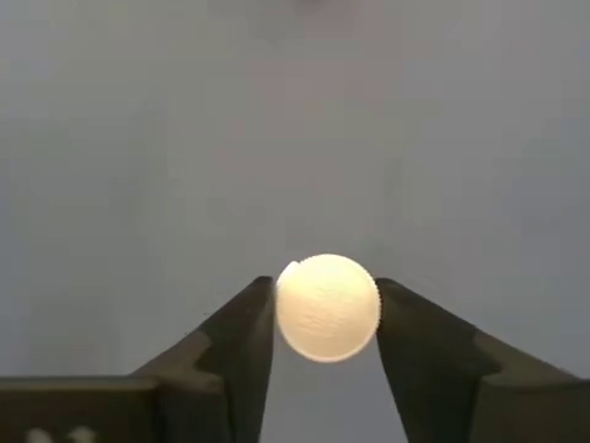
Question: How much distance separates the camera from point (x=467, y=49)?
Answer: Approximately 17cm

Question: Depth of point (x=562, y=138) from the viewer?
Answer: Approximately 16cm

Question: Tell me how far into the scene point (x=127, y=279) sits, measured from the camera.
Answer: Approximately 16cm

Question: Estimate depth: point (x=253, y=203).
Answer: Approximately 16cm

Question: How far is point (x=212, y=294) from where the picture was taken?
Answer: Approximately 16cm

Question: How far is point (x=337, y=212) from where the picture was taken?
Answer: Approximately 16cm

